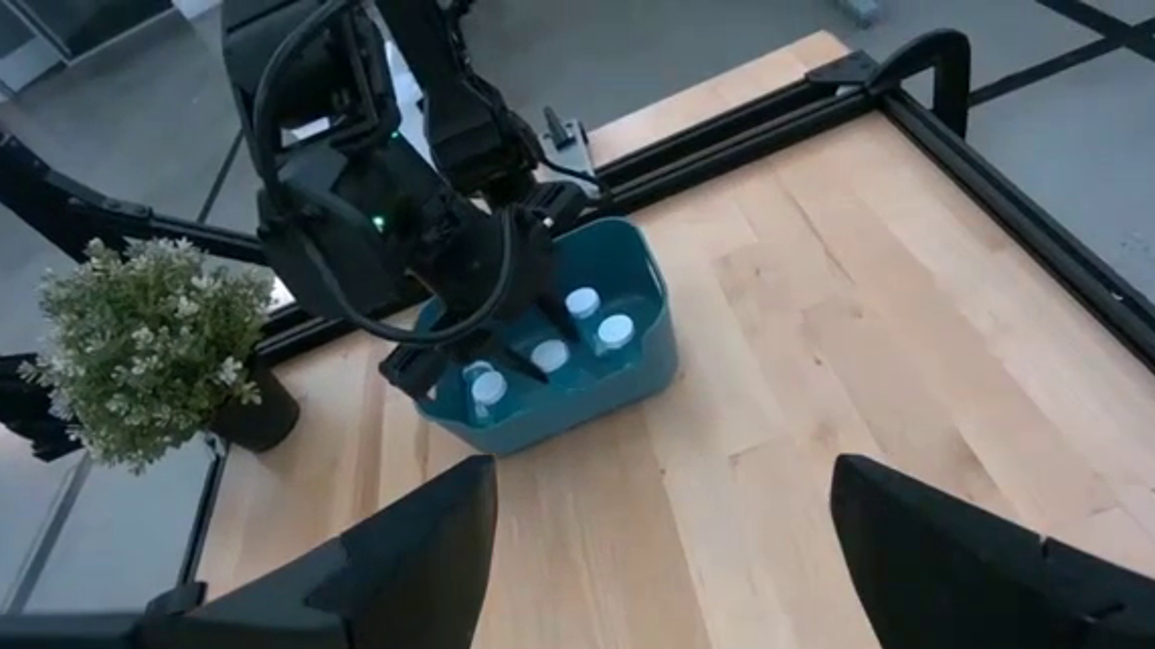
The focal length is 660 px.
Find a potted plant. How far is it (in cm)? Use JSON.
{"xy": [148, 373], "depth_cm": 49.1}
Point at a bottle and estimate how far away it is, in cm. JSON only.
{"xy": [490, 383], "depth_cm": 48.3}
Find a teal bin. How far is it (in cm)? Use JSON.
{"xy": [581, 397], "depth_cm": 47.6}
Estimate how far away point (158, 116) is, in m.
3.941
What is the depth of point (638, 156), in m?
0.681
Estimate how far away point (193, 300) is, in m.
0.525
